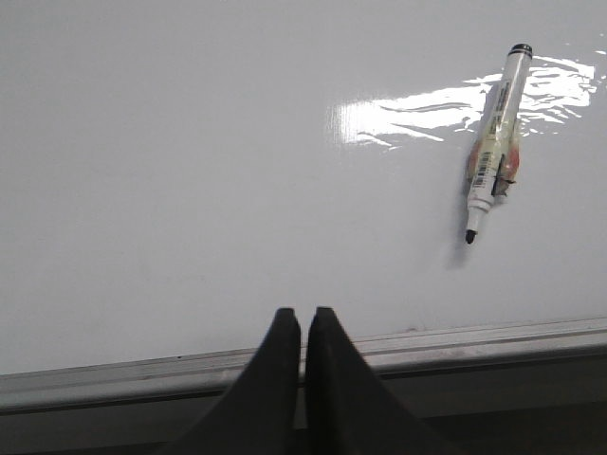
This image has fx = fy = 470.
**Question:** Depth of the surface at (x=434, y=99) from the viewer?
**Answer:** The depth is 325 millimeters.

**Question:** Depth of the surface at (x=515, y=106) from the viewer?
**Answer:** The depth is 296 millimeters.

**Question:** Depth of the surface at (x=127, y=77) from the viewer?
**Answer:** The depth is 351 millimeters.

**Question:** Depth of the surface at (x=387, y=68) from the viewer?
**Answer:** The depth is 335 millimeters.

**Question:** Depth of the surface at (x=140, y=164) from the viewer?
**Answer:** The depth is 328 millimeters.

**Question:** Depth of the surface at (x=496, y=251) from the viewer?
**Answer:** The depth is 290 millimeters.

